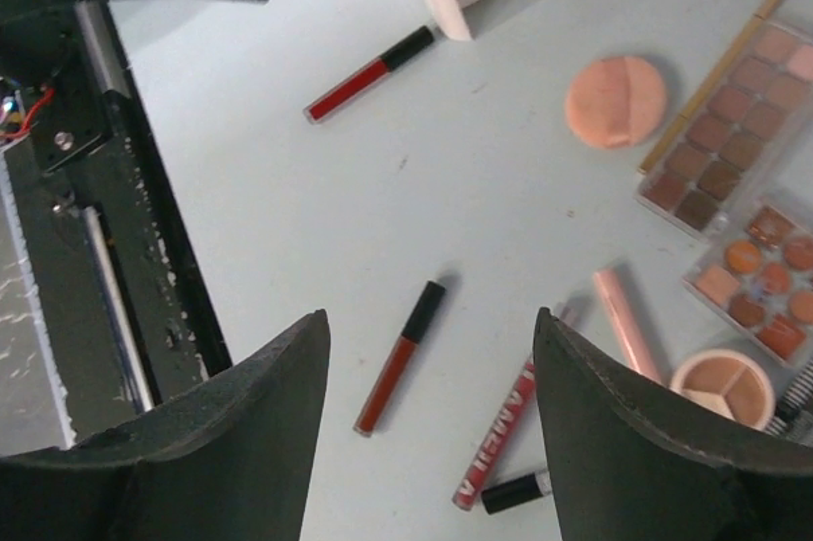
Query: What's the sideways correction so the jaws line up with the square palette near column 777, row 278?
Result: 187 mm to the right
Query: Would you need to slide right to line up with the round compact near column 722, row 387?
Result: Yes
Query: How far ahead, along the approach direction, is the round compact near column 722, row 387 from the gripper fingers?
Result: Approx. 57 mm
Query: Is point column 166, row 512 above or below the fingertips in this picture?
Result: Below
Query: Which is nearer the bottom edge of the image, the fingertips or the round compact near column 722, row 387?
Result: The round compact near column 722, row 387
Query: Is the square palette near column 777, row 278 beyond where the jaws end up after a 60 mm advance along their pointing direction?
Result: Yes
